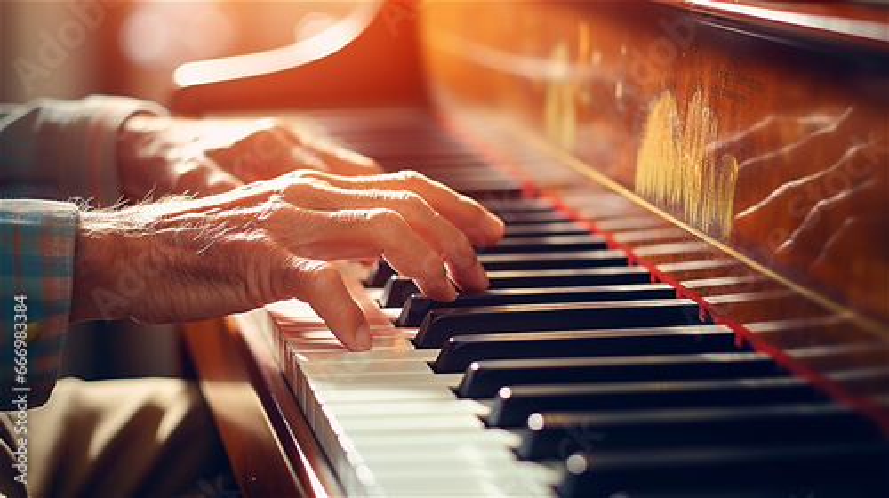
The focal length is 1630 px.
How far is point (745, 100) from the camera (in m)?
0.461
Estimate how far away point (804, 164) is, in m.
0.433
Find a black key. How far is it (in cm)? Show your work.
Location: (644, 395)
Edges: (495, 402), (822, 395)
Span in pixels = √((822 - 495)² + (402 - 395)²) = 327 px
Real span ≈ 8.5 cm
Depth = focal length × real span / span in pixels = 1630 × 8.5 / 327 = 42.4 cm
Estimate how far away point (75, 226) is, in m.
0.509
